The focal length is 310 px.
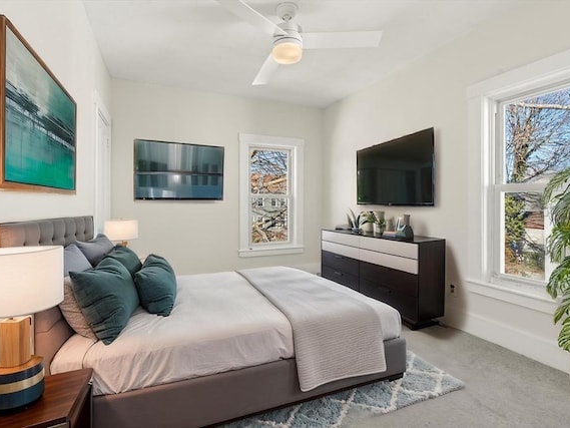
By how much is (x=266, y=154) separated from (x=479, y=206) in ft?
9.96

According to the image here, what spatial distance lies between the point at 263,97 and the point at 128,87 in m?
1.83

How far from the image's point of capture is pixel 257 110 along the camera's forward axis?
467 cm

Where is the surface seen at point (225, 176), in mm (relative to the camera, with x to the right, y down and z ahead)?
(-870, -544, 4499)

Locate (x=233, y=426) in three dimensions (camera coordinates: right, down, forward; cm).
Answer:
(-28, 114, 166)

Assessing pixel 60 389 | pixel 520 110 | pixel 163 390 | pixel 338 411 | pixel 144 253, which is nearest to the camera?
pixel 60 389

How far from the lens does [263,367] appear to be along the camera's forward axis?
1662mm

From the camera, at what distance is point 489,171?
281cm

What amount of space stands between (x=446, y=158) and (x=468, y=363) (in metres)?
1.86

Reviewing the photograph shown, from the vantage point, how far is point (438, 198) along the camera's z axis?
3221mm

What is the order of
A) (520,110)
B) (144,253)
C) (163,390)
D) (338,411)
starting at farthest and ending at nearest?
(144,253) → (520,110) → (338,411) → (163,390)

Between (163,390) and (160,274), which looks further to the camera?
(160,274)

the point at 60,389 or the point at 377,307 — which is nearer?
the point at 60,389

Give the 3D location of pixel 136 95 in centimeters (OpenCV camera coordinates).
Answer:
(-192, -153, 394)

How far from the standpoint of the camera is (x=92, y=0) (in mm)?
2388

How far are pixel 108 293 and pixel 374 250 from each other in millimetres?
2656

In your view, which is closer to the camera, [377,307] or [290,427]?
[290,427]

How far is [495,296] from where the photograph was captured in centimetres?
269

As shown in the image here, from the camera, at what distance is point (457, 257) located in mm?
3026

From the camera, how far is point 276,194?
196 inches

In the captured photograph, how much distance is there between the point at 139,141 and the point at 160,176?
1.67 feet

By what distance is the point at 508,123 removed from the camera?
2744mm

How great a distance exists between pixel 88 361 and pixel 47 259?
0.67 m
